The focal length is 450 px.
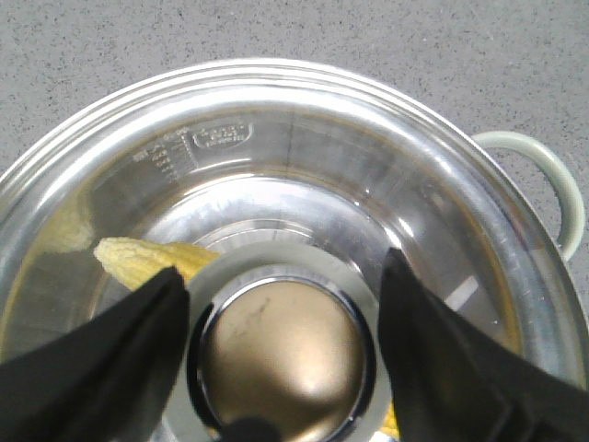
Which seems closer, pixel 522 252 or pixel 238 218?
pixel 522 252

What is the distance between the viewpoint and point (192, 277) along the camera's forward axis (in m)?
0.121

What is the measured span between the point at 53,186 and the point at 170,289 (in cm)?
11.1

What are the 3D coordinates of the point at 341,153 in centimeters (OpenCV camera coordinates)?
(2.3, -2.3, 22.2)

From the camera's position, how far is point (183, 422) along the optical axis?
0.105m

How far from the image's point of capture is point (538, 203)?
343 millimetres

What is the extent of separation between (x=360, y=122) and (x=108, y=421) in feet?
0.528

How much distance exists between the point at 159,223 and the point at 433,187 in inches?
5.43

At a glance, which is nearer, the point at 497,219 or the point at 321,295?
the point at 321,295

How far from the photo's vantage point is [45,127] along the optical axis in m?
0.332

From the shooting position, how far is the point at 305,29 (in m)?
0.379

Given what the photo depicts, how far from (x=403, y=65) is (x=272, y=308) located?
1.035 feet

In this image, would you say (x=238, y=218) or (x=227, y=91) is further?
(x=238, y=218)

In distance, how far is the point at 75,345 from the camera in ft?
0.252

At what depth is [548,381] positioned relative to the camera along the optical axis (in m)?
0.073

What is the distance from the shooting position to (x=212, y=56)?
0.365m

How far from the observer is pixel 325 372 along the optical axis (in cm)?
9.9

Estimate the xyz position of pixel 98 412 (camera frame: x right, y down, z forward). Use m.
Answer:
(-0.031, 0.034, 0.073)

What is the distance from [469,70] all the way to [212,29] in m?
0.215

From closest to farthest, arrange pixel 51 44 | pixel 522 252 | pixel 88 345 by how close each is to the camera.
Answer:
pixel 88 345, pixel 522 252, pixel 51 44

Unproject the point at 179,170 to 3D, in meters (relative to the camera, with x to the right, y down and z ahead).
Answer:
(-0.057, -0.015, 0.221)

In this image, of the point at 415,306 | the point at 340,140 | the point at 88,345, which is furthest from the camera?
the point at 340,140

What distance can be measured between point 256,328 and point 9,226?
12.9cm
